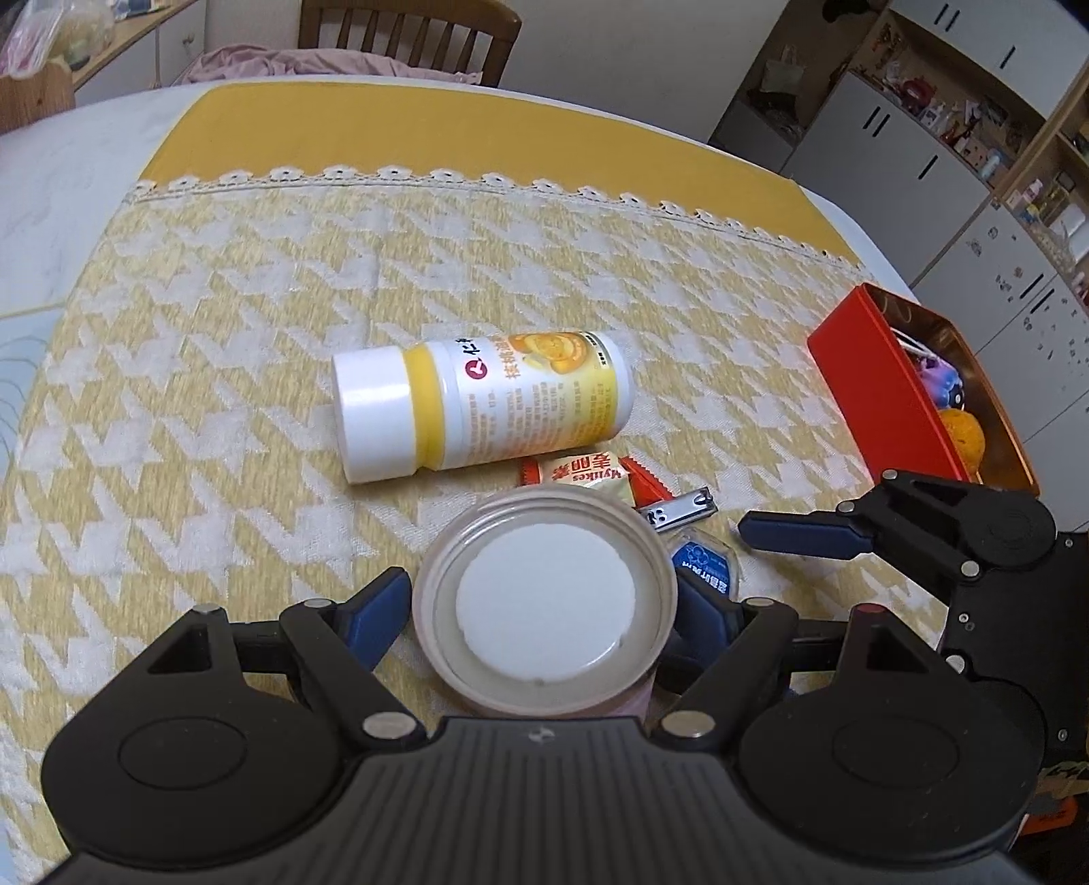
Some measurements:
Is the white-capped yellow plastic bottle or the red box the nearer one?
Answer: The white-capped yellow plastic bottle is nearer the lens.
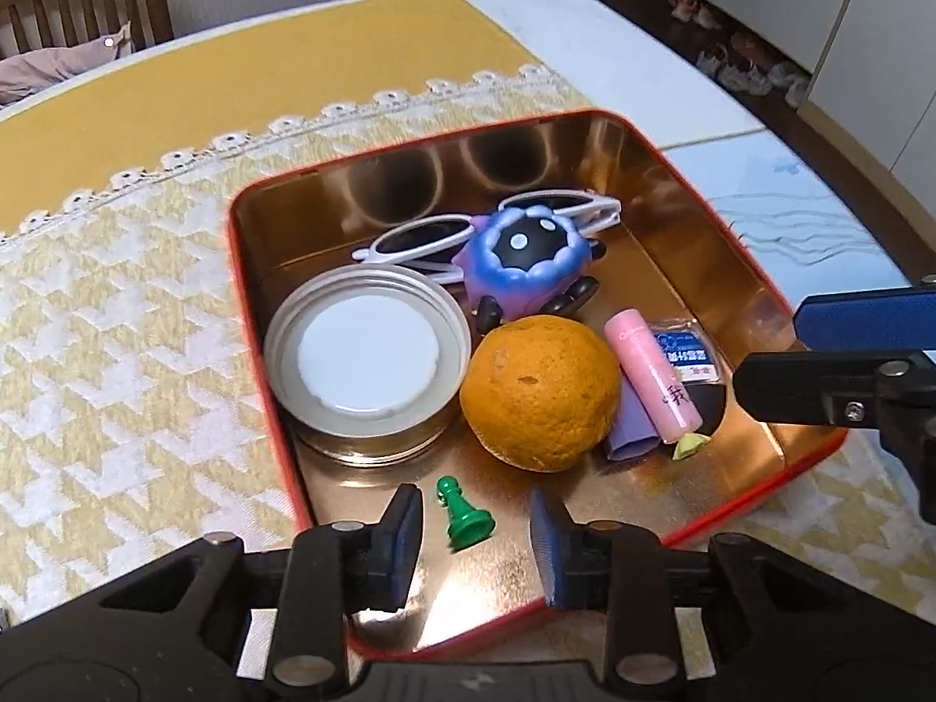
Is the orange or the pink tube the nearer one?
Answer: The orange is nearer the lens.
